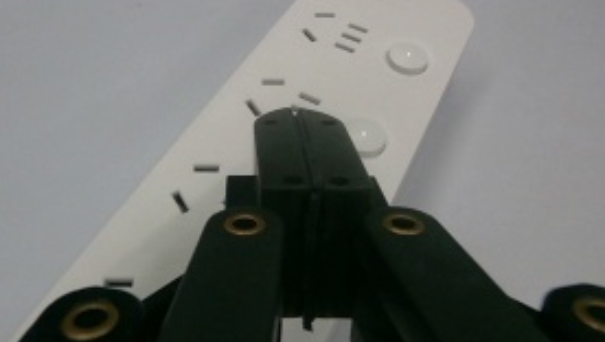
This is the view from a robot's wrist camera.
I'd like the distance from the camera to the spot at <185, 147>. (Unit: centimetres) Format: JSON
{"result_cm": 15}
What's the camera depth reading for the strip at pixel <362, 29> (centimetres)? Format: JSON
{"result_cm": 19}
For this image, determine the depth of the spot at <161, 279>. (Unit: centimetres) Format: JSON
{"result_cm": 12}
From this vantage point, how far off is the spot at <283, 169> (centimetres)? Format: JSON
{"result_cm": 9}
